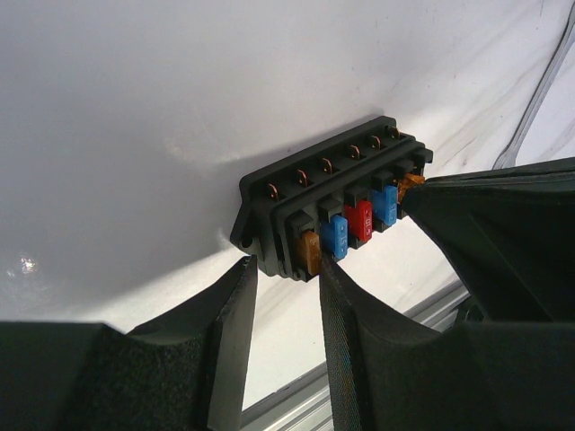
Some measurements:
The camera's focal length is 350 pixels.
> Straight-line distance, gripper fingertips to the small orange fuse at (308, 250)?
17 mm.
